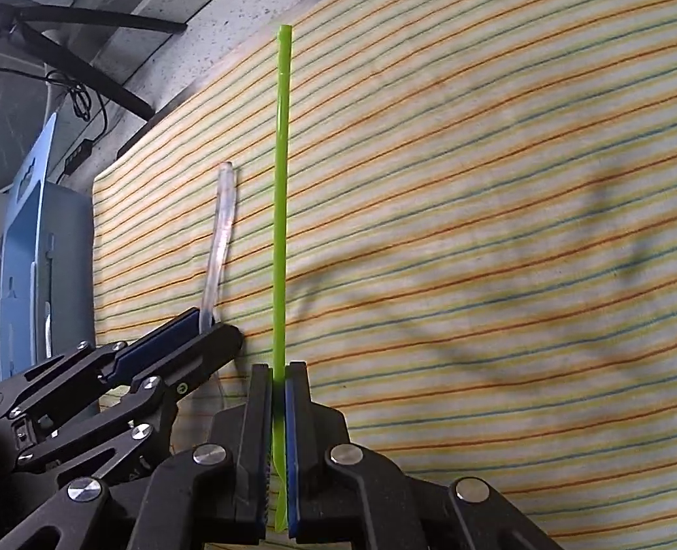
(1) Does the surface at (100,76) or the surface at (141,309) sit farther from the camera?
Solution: Probably the surface at (100,76).
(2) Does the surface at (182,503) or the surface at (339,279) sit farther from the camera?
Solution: Probably the surface at (339,279).
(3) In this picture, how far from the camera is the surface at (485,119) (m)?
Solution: It's roughly 0.127m from the lens.
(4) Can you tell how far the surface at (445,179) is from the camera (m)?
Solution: Depth: 0.134m.
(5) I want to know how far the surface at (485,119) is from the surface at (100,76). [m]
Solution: Roughly 0.320m in a straight line.
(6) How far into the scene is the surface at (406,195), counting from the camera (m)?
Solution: Its depth is about 0.142m.
